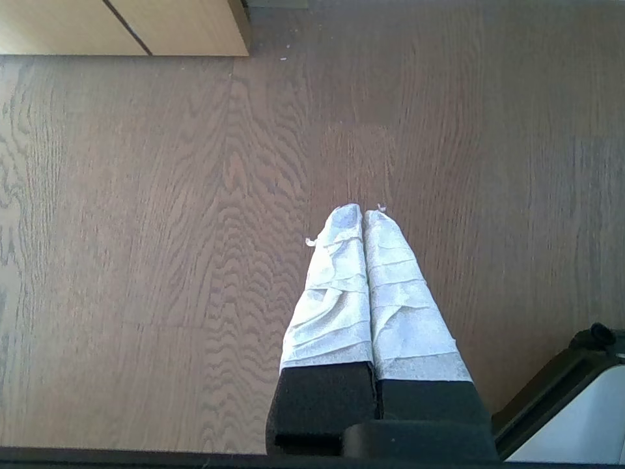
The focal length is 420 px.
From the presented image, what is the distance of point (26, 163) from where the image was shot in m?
0.689

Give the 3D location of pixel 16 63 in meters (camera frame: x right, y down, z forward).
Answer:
(-0.491, -0.284, 0.711)

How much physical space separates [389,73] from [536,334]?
1.479 feet

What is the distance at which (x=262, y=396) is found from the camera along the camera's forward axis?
0.620m

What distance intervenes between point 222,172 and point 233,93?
0.132 meters

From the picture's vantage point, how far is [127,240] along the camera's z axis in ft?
2.173

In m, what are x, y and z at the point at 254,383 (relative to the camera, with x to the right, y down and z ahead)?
(-0.086, 0.220, 0.622)

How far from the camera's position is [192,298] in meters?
0.644

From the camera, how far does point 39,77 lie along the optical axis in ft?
2.317

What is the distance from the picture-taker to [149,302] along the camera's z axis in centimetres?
64.7

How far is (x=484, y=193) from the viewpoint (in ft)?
2.087

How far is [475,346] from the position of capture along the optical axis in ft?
1.991

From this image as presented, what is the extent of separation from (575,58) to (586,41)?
33 mm

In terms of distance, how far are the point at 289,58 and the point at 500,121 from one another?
34.6 centimetres

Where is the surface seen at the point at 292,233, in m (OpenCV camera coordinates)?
(-0.030, -0.001, 0.648)

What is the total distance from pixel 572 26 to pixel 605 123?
164 mm

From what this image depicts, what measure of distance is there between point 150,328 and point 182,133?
30.7cm

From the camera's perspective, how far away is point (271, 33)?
0.696m
